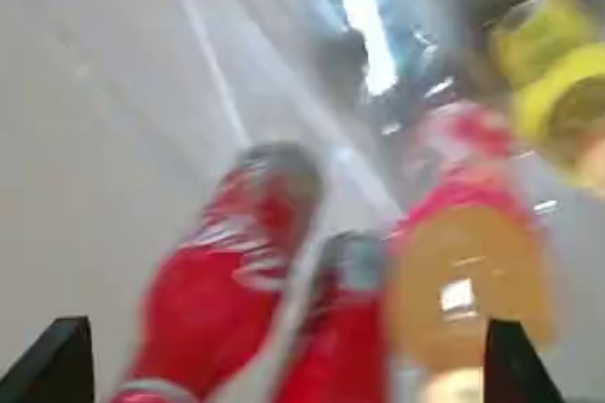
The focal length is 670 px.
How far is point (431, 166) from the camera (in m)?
0.34
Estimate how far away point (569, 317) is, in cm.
53.0
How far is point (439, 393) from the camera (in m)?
0.21
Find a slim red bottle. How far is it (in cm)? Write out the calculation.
Pixel: (213, 298)
Edge pixels: (147, 292), (258, 348)
Size in pixels = √((258 - 147)² + (348 - 292)²) = 124 px
Actual size ≈ 4.5 cm
Depth = focal length · actual size / size in pixels = 670 · 4.5 / 124 = 24.3 cm
